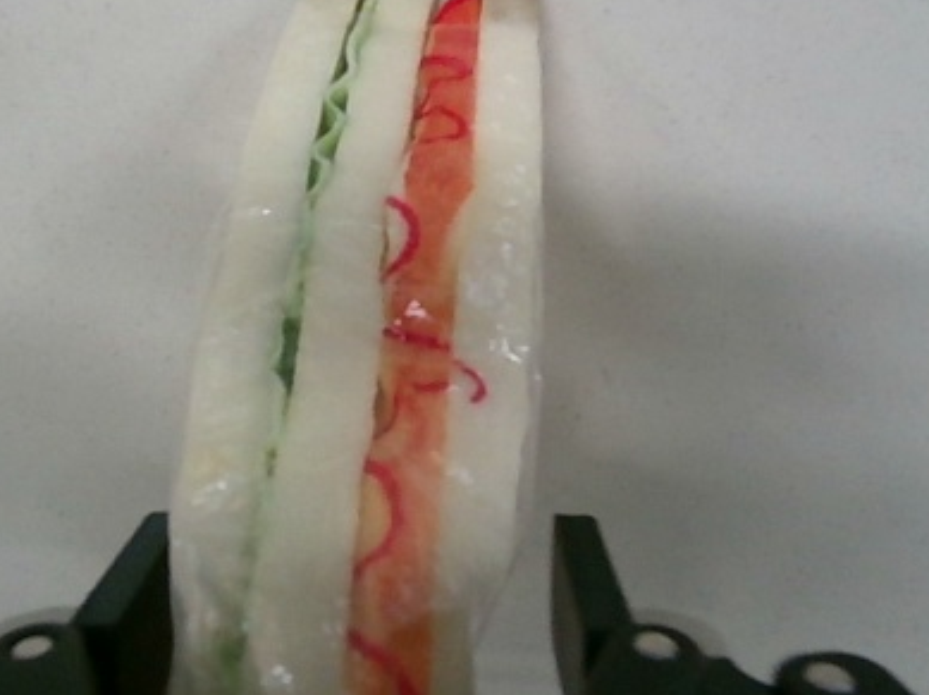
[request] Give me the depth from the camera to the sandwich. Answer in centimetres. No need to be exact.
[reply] 12
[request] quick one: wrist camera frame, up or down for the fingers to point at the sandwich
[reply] up
